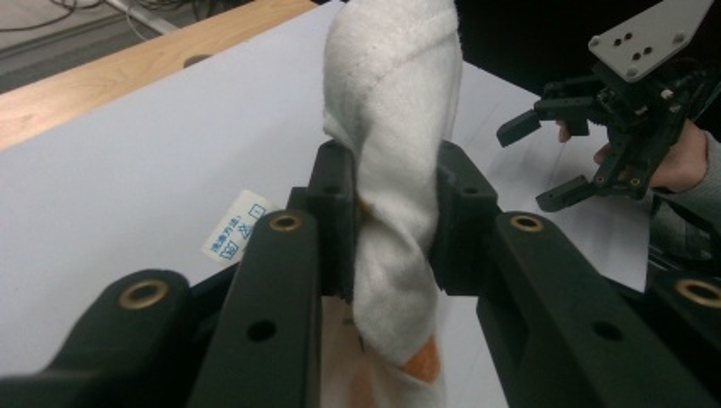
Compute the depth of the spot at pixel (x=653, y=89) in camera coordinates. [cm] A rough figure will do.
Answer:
The depth is 26 centimetres.
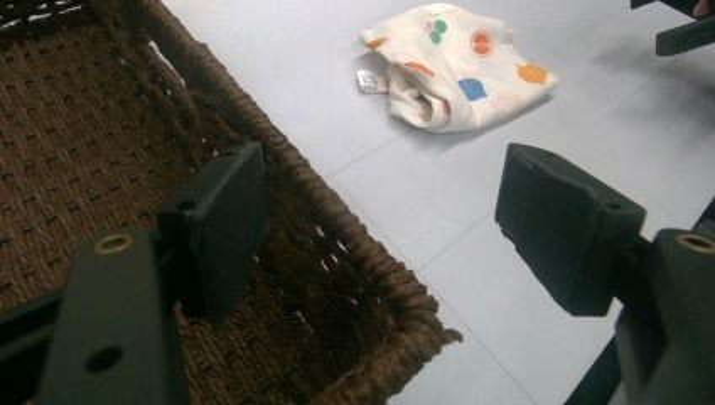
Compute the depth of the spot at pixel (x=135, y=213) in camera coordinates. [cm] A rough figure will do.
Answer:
The depth is 22 centimetres.
